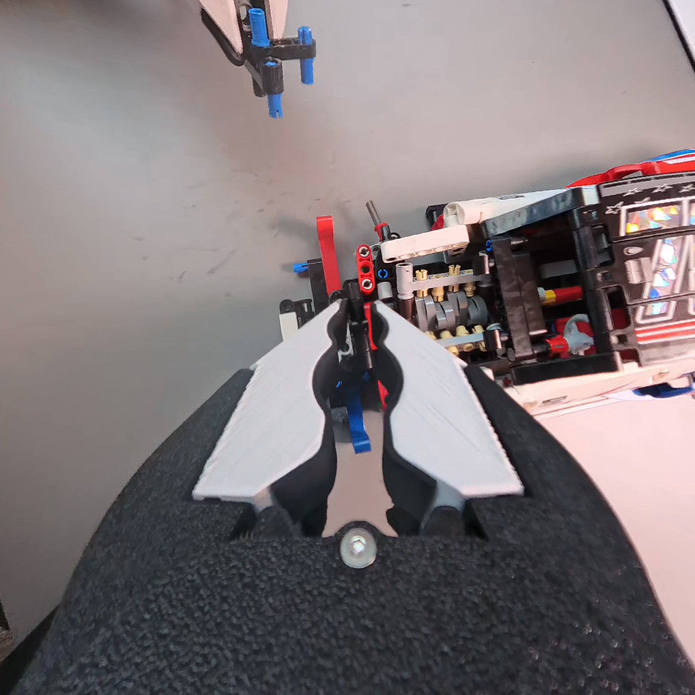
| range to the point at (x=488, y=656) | 4cm. |
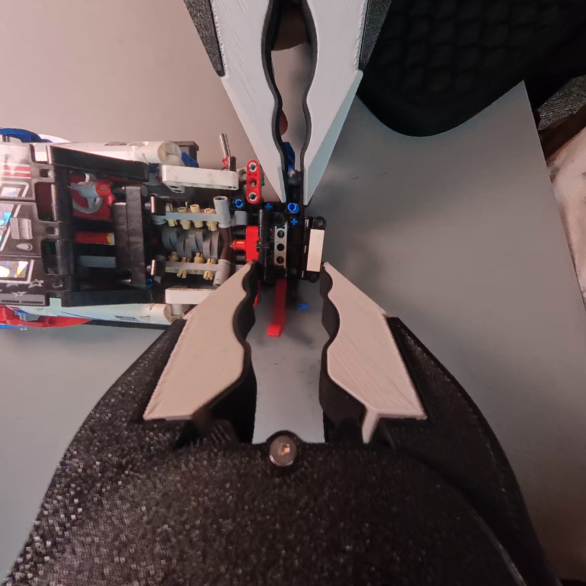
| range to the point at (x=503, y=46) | 16cm. |
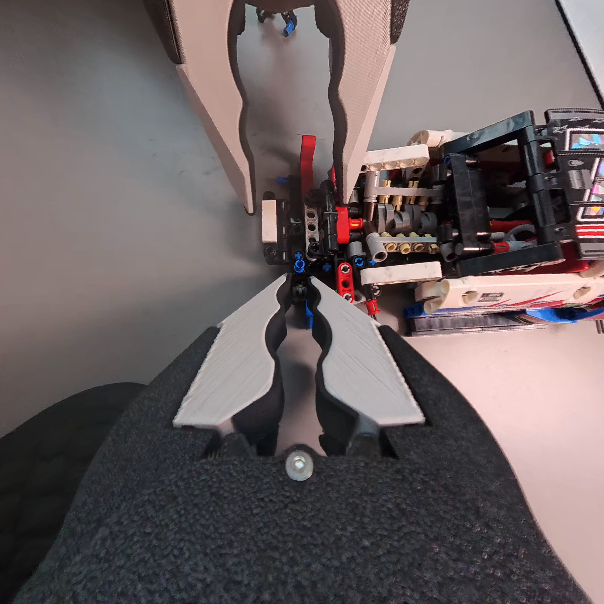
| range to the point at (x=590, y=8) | 23cm. |
